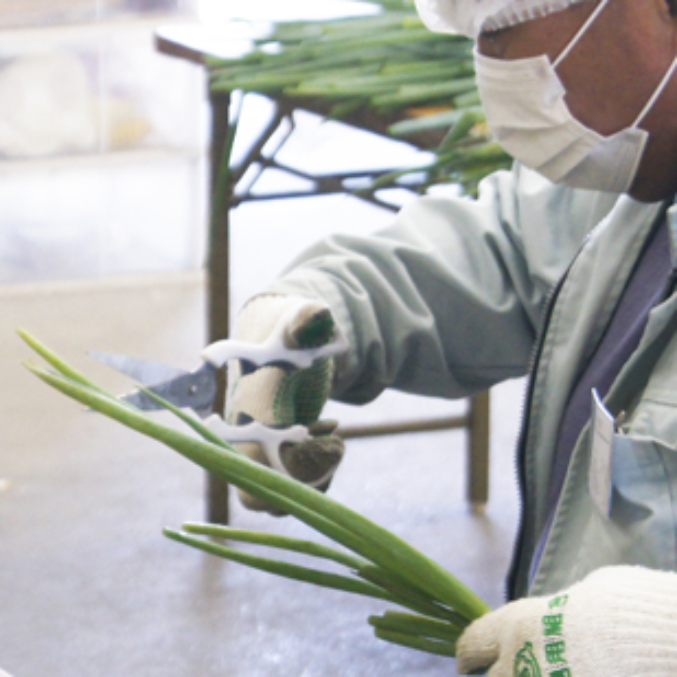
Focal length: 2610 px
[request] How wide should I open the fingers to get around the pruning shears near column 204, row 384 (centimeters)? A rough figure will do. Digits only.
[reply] 7
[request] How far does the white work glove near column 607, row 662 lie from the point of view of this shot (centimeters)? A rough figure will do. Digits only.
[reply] 139
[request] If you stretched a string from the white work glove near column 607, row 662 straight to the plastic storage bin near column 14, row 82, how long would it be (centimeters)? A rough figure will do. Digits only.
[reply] 309
